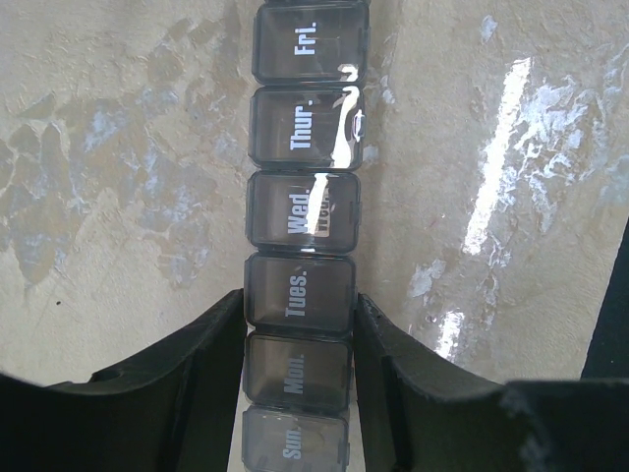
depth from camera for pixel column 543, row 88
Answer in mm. 154 millimetres
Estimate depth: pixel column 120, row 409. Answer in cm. 5.2 centimetres
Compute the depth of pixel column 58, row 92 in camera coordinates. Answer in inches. 7.5 inches
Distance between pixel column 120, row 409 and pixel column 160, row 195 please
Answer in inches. 5.8 inches
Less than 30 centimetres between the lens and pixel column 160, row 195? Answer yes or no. yes
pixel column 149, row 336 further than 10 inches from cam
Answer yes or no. no
